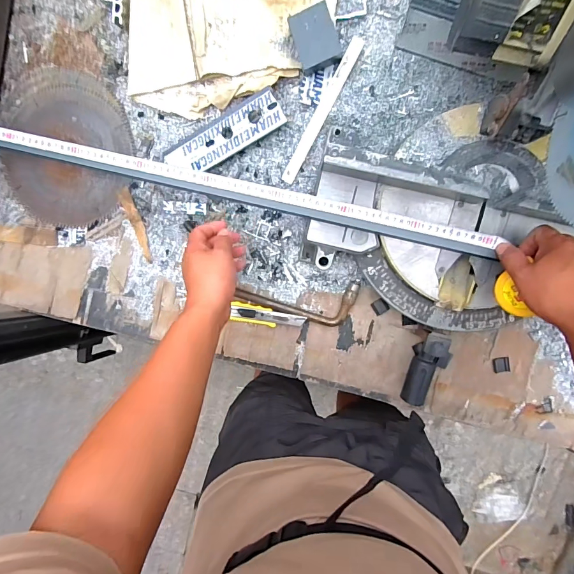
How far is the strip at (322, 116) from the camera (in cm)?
59.5
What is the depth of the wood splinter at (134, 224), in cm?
65.9
